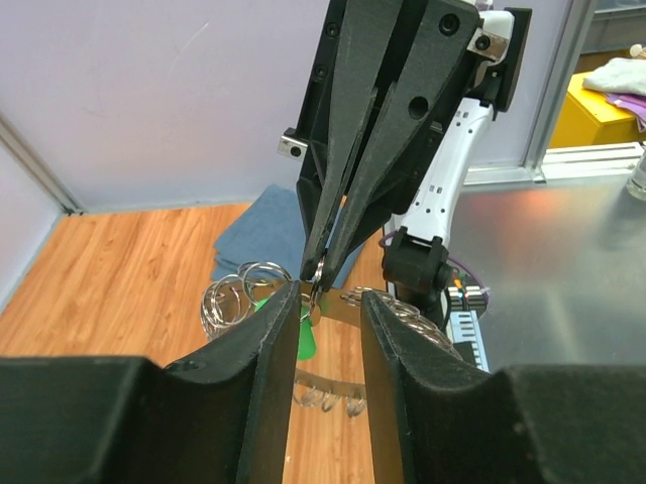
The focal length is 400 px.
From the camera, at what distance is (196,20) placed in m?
0.610

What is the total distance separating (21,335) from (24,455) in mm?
844

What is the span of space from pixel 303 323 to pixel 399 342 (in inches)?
2.66

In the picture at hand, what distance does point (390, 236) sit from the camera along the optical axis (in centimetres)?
66.9

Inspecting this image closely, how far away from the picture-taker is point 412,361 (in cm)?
7.8

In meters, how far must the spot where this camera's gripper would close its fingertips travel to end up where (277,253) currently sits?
0.557

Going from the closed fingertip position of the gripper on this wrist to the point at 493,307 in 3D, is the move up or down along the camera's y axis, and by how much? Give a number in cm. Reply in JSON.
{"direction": "down", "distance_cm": 7.6}

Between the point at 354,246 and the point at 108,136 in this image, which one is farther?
the point at 108,136

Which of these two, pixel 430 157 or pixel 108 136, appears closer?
pixel 430 157

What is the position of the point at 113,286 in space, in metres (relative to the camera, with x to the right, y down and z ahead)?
(-0.399, 0.077, 0.725)

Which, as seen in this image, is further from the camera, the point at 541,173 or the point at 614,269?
the point at 541,173

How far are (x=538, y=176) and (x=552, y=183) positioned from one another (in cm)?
2.8

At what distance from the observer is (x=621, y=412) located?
32mm

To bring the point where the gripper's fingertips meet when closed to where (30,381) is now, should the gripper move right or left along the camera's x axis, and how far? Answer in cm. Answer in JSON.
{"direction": "left", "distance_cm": 2.5}

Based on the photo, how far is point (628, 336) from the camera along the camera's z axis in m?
0.543

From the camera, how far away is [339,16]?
167 mm

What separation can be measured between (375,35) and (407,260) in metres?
0.374

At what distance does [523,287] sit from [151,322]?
61.0cm

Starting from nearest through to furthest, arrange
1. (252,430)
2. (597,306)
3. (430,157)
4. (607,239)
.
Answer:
(252,430) < (430,157) < (597,306) < (607,239)

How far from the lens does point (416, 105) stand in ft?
0.518

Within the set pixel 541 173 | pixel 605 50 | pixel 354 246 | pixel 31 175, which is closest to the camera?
pixel 354 246

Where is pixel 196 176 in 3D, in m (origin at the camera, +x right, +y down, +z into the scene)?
(-0.289, -0.149, 0.854)

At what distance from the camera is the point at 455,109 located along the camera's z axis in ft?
0.623

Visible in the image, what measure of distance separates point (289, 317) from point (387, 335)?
3.2cm

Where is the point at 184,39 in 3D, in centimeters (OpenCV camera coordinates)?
(-23.5, -33.4, 63.3)

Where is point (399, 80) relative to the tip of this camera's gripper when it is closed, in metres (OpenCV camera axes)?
(0.028, -0.084, 0.005)

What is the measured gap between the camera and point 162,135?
0.773 metres
